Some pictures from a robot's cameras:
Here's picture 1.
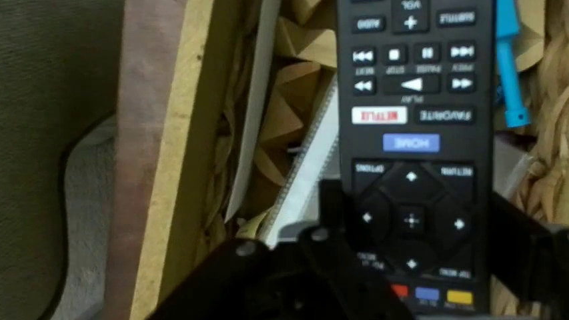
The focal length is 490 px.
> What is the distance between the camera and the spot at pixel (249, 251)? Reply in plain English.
The scene depth at the spot at pixel (249, 251) is 11.9 centimeters.
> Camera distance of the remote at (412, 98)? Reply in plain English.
Looking through the camera, the remote at (412, 98) is about 14.1 centimeters away.
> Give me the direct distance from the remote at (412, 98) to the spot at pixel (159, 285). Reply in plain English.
A string stretched from the remote at (412, 98) to the spot at pixel (159, 285) would measure 13.1 centimeters.
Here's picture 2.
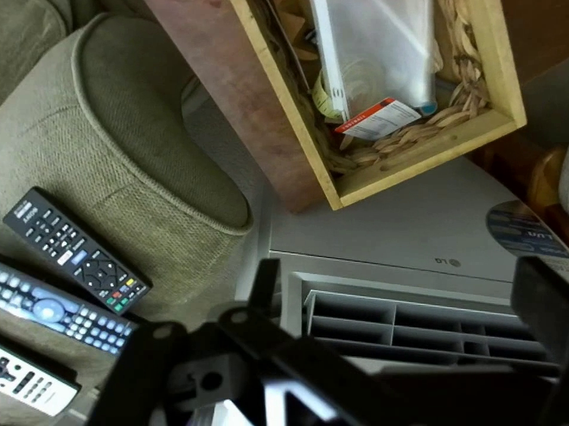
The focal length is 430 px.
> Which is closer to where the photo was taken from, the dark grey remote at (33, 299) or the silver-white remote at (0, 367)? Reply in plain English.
In this photo, of the dark grey remote at (33, 299) and the silver-white remote at (0, 367), the one closer to the camera is the dark grey remote.
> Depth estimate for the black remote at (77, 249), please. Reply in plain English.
The black remote at (77, 249) is at a depth of 38.3 centimeters.
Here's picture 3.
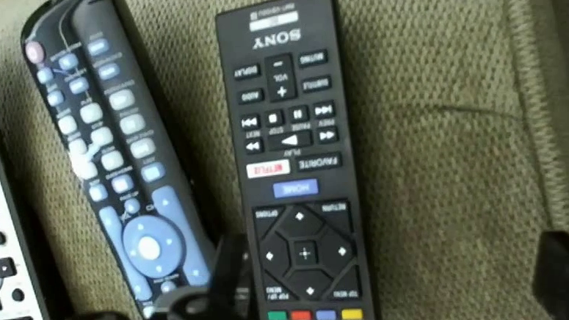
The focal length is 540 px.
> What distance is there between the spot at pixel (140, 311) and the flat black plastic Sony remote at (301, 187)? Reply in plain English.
From the spot at pixel (140, 311) to the flat black plastic Sony remote at (301, 187) it is 7.5 centimeters.
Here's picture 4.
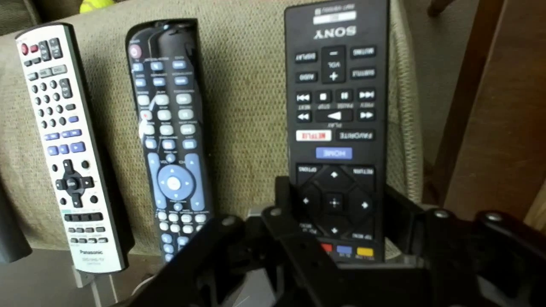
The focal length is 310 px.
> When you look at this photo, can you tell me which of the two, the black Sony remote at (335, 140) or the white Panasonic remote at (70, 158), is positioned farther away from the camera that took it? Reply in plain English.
Measured from the camera, the farther of the black Sony remote at (335, 140) and the white Panasonic remote at (70, 158) is the white Panasonic remote.
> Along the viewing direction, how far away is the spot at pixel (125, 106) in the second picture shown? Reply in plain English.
The range from the camera to the spot at pixel (125, 106) in the second picture shown is 44.5 centimeters.
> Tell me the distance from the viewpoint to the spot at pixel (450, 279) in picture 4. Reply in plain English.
Along the camera's viewing axis, the spot at pixel (450, 279) in picture 4 is 8.0 centimeters out.
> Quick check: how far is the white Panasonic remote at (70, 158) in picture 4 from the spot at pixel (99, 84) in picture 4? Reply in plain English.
The white Panasonic remote at (70, 158) in picture 4 and the spot at pixel (99, 84) in picture 4 are 6.2 centimeters apart.
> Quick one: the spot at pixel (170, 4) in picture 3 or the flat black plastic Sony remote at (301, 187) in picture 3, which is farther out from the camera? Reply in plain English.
Of the flat black plastic Sony remote at (301, 187) in picture 3 and the spot at pixel (170, 4) in picture 3, the one farther from the camera is the spot at pixel (170, 4) in picture 3.
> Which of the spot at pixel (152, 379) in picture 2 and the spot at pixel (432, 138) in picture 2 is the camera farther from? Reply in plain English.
Of the spot at pixel (152, 379) in picture 2 and the spot at pixel (432, 138) in picture 2, the one sitting further away is the spot at pixel (432, 138) in picture 2.
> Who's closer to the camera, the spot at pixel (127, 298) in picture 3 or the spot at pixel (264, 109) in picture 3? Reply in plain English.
Of the spot at pixel (127, 298) in picture 3 and the spot at pixel (264, 109) in picture 3, the shallower in depth is the spot at pixel (264, 109) in picture 3.
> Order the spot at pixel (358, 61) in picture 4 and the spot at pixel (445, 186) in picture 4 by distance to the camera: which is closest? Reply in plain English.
Of the two, the spot at pixel (358, 61) in picture 4 and the spot at pixel (445, 186) in picture 4, the one nearest the camera is the spot at pixel (358, 61) in picture 4.
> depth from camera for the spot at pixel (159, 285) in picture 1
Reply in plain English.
The spot at pixel (159, 285) in picture 1 appears at a camera distance of 20.8 centimeters.
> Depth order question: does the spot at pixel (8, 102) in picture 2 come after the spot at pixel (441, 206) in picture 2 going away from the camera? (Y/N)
N
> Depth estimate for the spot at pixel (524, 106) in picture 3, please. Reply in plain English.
The spot at pixel (524, 106) in picture 3 lies at roughly 18.4 centimeters from the camera.
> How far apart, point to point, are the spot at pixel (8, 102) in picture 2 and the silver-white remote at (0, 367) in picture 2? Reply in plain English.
The silver-white remote at (0, 367) in picture 2 lies at a distance from the spot at pixel (8, 102) in picture 2 of about 27.3 centimeters.
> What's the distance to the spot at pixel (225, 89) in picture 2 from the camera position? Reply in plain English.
Seen from the camera, the spot at pixel (225, 89) in picture 2 lies at a depth of 47.8 centimeters.
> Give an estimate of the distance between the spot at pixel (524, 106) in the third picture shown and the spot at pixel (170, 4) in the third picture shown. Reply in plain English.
distance from the spot at pixel (524, 106) in the third picture shown to the spot at pixel (170, 4) in the third picture shown is roughly 14.4 centimeters
